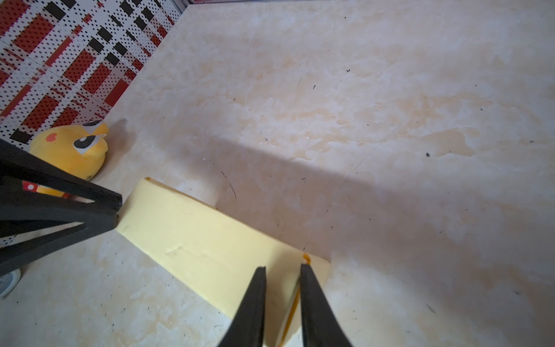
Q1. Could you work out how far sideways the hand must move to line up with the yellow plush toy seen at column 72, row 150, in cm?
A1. Left by 32.5 centimetres.

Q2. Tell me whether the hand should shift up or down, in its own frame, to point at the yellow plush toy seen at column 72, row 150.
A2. Down.

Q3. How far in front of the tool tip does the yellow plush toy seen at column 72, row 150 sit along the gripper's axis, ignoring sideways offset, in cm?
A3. About 21.7 centimetres.

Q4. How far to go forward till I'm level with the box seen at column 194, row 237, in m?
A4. About 0.029 metres.

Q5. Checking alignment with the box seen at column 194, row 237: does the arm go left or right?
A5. Left.

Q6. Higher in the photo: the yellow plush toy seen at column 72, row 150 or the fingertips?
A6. The yellow plush toy seen at column 72, row 150.

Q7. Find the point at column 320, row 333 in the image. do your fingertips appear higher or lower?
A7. Higher.

